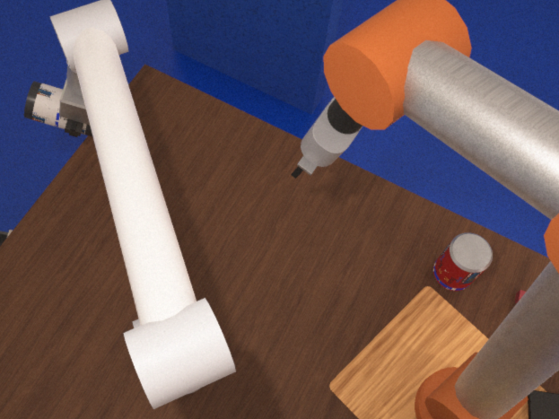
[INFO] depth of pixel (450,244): 111 cm
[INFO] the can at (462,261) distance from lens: 109 cm
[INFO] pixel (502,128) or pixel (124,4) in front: pixel (502,128)
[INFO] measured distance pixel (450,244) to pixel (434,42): 55 cm
